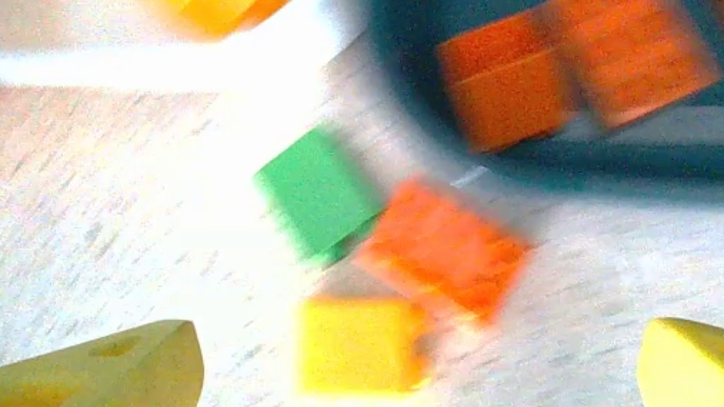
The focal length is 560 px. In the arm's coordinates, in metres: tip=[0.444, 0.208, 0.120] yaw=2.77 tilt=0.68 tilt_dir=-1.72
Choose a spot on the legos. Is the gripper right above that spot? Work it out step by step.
Legos: at (444, 252)
Going straight down, the gripper lands at: (466, 302)
Error right in the picture ≈ -0.007 m
Error up in the picture ≈ 0.015 m
Picture right, in the arm's axes = (cos(yaw), sin(yaw)) = (cos(2.77), sin(2.77)) = (-0.932, 0.363)
Picture up, in the arm's axes = (-sin(yaw), cos(yaw)) = (-0.363, -0.932)
Move = error right * picture right + error up * picture up = -0.007 * (-0.932, 0.363) + 0.015 * (-0.363, -0.932) = (0.001, -0.017) m
Goal = tip + move = (0.444, 0.208) + (0.001, -0.017) = (0.445, 0.191) m
Distance to move = sqrt(0.001^2 + (-0.017)^2) = 0.017 m
Lined up (within 0.02 m)? 0.017 < 0.02, so yes
